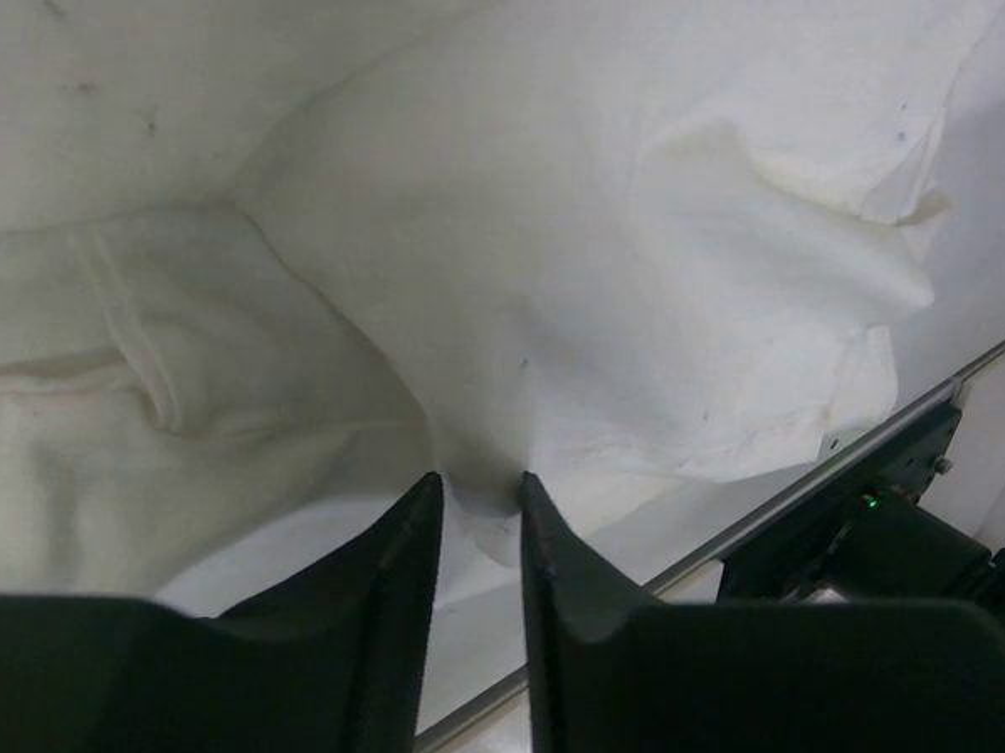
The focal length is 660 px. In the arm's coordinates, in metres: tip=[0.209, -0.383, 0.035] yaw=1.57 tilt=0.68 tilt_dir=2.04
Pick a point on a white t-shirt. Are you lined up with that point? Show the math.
White t-shirt: pixel (639, 252)
Going straight down, the gripper lands at: (473, 479)
Offset right in the picture ≈ 0.052 m
Offset up in the picture ≈ 0.041 m
Picture right, in the arm's axes = (cos(yaw), sin(yaw)) = (cos(1.57), sin(1.57)) = (0.001, 1.000)
Picture up, in the arm's axes = (-sin(yaw), cos(yaw)) = (-1.000, 0.001)
Move = offset right × picture right + offset up × picture up = 0.052 × (0.001, 1.000) + 0.041 × (-1.000, 0.001) = (-0.041, 0.052) m
Goal = tip + move = (0.209, -0.383) + (-0.041, 0.052) = (0.168, -0.331) m
Length of the move = √((-0.041)² + 0.052²) = 0.066 m
Lined up (within 0.02 m)? 0.066 ≥ 0.02, so no
